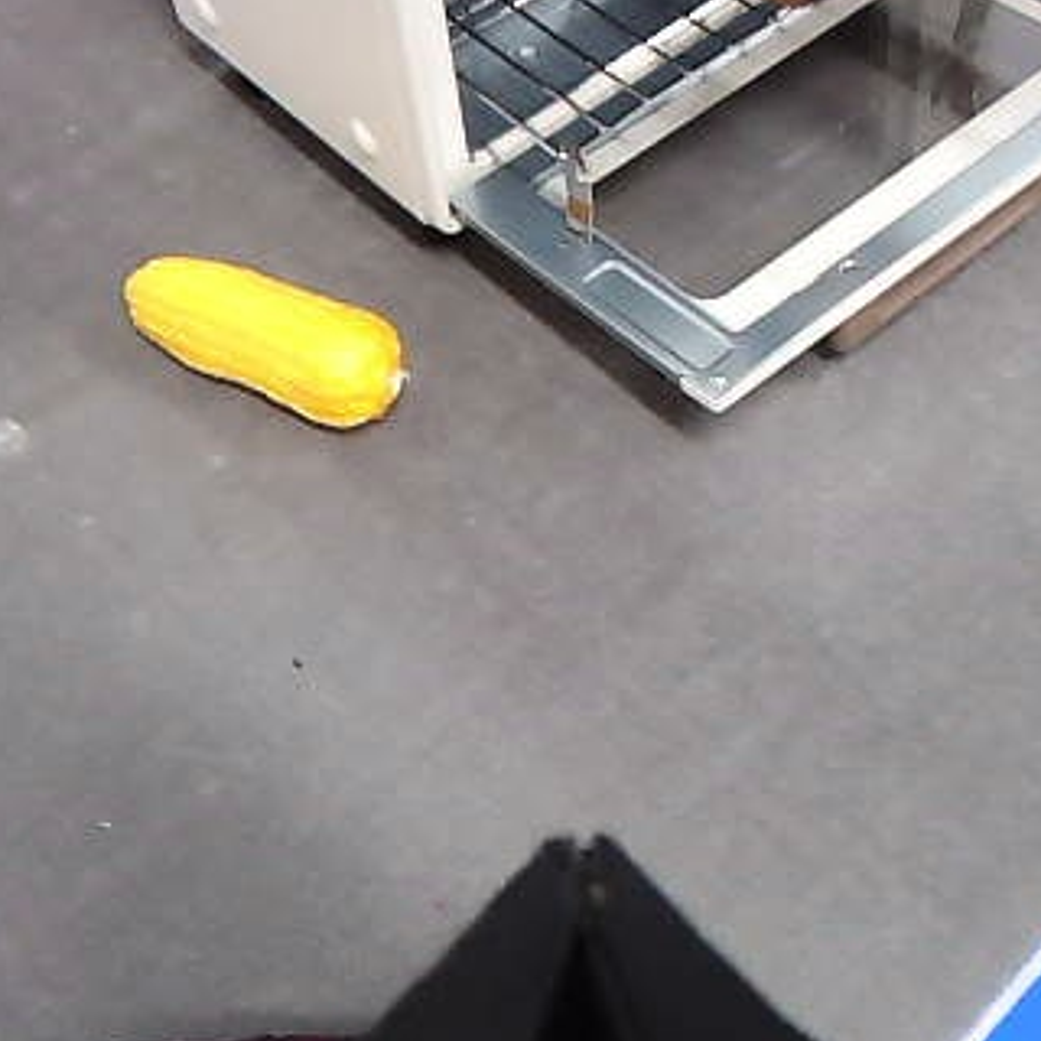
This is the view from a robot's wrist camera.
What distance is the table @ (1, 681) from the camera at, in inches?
About 21.3 inches.
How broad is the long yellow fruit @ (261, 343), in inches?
About 1.8 inches.
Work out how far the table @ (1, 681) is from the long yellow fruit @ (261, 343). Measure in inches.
About 6.3 inches.
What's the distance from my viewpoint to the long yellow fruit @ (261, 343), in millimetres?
About 578 millimetres.
